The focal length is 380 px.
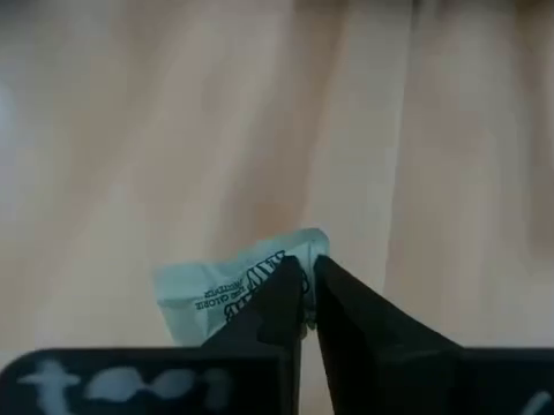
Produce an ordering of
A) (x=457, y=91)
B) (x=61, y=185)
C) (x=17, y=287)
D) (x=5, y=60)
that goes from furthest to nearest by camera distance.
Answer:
(x=5, y=60), (x=457, y=91), (x=61, y=185), (x=17, y=287)

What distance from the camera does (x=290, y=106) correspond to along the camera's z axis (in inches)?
8.13

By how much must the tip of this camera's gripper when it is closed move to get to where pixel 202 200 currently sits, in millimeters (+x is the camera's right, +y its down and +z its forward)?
(-46, -24, 69)

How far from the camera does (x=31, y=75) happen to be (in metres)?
0.225

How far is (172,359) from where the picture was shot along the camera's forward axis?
0.035 metres

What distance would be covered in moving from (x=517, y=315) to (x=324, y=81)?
15.1 centimetres

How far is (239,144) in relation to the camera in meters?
0.194

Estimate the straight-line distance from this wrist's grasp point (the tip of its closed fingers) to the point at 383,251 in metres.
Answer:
0.065

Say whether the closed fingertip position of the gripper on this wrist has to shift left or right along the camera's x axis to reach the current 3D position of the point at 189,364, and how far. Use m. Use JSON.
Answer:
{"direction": "left", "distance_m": 0.018}

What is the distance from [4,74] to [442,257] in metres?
0.267

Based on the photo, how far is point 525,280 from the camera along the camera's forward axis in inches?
6.10

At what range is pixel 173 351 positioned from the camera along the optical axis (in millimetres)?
36

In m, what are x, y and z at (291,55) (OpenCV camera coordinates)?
(0.009, -0.092, 0.227)

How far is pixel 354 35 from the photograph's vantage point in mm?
235

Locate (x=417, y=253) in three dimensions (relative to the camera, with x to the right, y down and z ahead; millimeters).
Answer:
(61, 20, 162)

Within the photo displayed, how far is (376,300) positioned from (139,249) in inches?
4.78

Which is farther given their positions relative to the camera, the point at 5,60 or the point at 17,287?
the point at 5,60

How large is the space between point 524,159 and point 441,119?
4.5 centimetres

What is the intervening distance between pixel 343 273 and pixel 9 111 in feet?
0.712

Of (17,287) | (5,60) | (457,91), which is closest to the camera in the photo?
(17,287)

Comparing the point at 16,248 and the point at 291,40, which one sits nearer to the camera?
the point at 16,248

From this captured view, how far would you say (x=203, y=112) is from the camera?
0.206m

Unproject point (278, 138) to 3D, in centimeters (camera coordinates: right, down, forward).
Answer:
(0.1, -3.6, 19.6)

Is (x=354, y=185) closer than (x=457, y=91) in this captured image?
Yes

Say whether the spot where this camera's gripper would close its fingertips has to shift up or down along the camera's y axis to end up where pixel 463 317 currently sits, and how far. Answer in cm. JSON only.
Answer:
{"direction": "down", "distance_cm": 2.4}

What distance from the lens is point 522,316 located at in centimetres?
14.8
